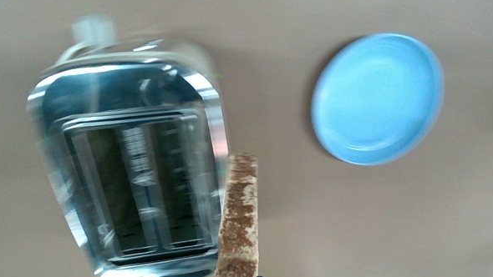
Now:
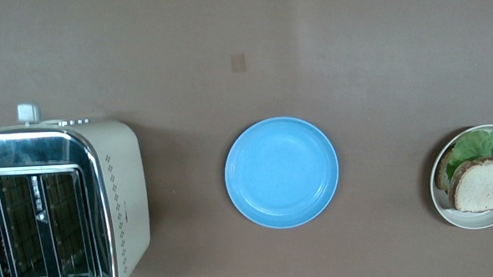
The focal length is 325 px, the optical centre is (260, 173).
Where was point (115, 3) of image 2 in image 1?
out of view
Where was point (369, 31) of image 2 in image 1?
out of view
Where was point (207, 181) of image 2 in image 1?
[289, 114]
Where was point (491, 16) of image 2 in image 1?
out of view
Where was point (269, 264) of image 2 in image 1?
[347, 202]
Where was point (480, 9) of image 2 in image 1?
out of view
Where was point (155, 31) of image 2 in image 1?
out of view
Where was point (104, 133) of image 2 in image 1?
[197, 60]
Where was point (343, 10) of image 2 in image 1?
out of view
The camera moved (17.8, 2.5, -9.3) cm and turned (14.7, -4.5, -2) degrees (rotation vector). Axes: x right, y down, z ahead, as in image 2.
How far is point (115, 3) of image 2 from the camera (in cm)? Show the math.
In image 1: out of view, so can't triangulate
Depth by eye ≈ 50.7 cm
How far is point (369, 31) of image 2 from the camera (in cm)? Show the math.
In image 1: out of view, so can't triangulate
Depth by eye ≈ 54.2 cm
